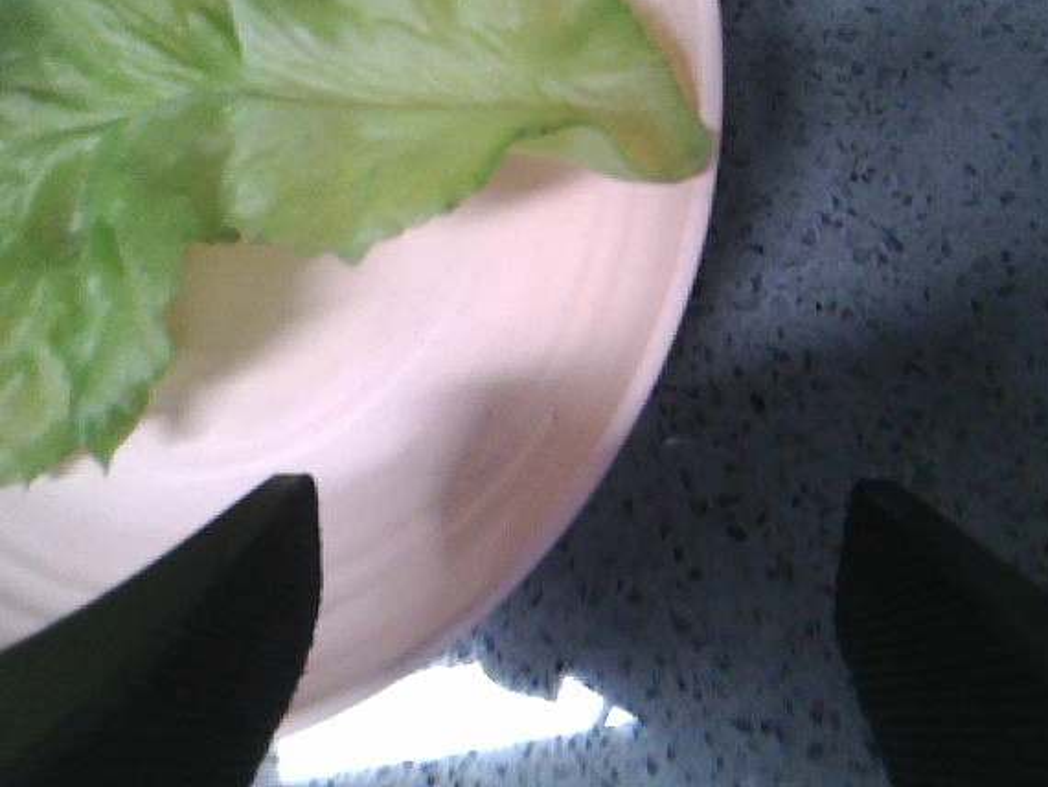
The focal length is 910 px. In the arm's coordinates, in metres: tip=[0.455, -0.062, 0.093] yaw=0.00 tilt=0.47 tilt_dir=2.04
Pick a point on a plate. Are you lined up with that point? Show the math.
Plate: pixel (455, 381)
Where the gripper would land: (629, 503)
Gap right in the image ~ -0.029 m
Gap up in the image ~ 0.020 m
Image right, in the arm's axes = (cos(yaw), sin(yaw)) = (cos(0.00), sin(0.00)) = (1.000, 0.000)
Image up, in the arm's axes = (-sin(yaw), cos(yaw)) = (0.000, 1.000)
Move = gap right * image right + gap up * image up = -0.029 * (1.000, 0.000) + 0.020 * (0.000, 1.000) = (-0.029, 0.020) m
Goal = tip + move = (0.455, -0.062) + (-0.029, 0.020) = (0.426, -0.042) m
Length of the move = sqrt((-0.029)**2 + 0.020**2) = 0.035 m
Lined up (within 0.02 m)? 0.035 >= 0.02, so no
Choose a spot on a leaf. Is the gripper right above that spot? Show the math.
Leaf: pixel (217, 74)
Where the gripper would land: (629, 503)
Gap right in the image ~ -0.071 m
Gap up in the image ~ 0.072 m
Image right, in the arm's axes = (cos(yaw), sin(yaw)) = (cos(0.00), sin(0.00)) = (1.000, 0.000)
Image up, in the arm's axes = (-sin(yaw), cos(yaw)) = (0.000, 1.000)
Move = gap right * image right + gap up * image up = -0.071 * (1.000, 0.000) + 0.072 * (0.000, 1.000) = (-0.071, 0.072) m
Goal = tip + move = (0.455, -0.062) + (-0.071, 0.072) = (0.384, 0.010) m
Length of the move = sqrt((-0.071)**2 + 0.072**2) = 0.101 m
Lined up (within 0.02 m)? 0.101 >= 0.02, so no
